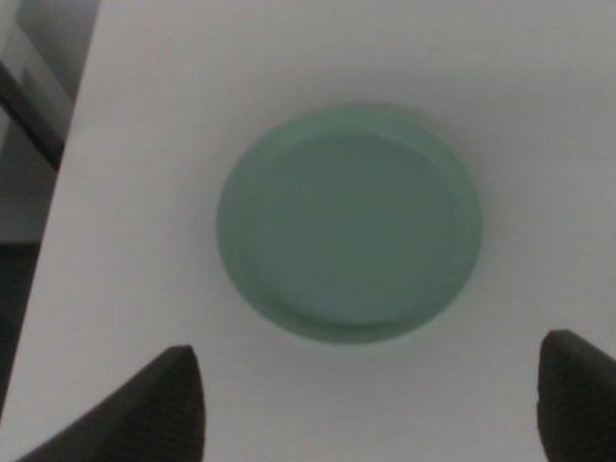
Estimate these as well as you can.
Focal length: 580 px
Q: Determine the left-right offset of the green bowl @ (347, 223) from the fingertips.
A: 1.0 cm left
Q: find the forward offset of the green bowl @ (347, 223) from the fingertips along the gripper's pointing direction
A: approx. 29.0 cm
